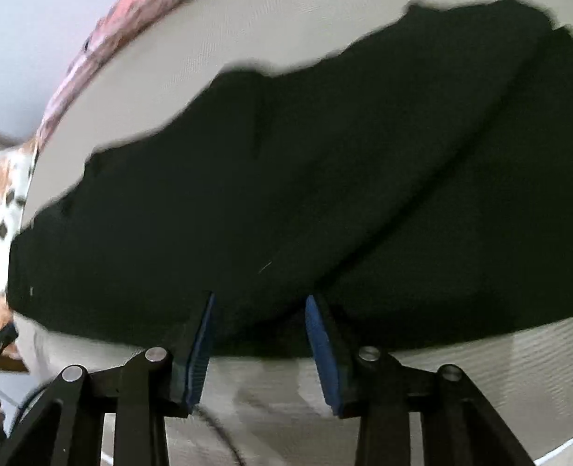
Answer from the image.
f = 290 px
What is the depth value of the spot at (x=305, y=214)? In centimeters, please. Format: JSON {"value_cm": 16.9}
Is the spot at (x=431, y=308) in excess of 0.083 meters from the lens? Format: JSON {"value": true}
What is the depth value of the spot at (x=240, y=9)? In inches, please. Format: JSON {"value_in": 10.3}
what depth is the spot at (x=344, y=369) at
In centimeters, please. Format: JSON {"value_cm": 7.4}
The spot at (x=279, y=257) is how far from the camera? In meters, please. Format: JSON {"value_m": 0.170}
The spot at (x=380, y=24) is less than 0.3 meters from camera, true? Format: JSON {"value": true}
